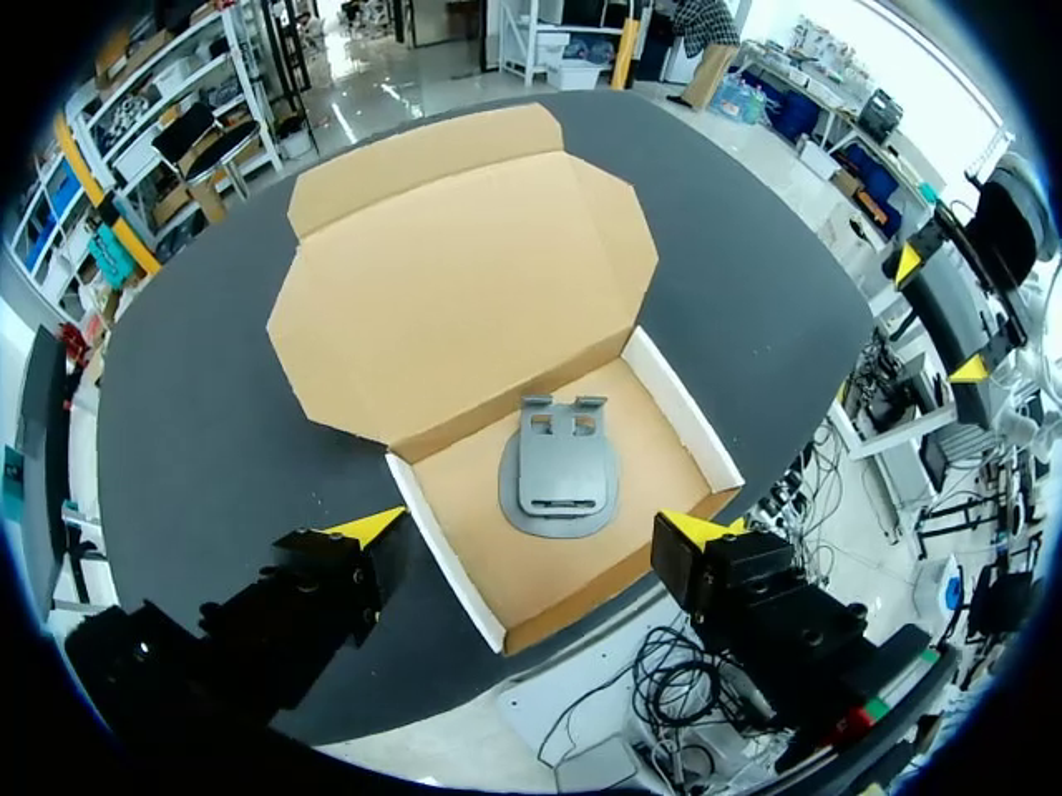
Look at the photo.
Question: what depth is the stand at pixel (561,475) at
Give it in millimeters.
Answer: The stand at pixel (561,475) sits about 220 millimeters away.

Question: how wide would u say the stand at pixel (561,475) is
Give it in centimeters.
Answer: It measures about 8.3 centimeters.

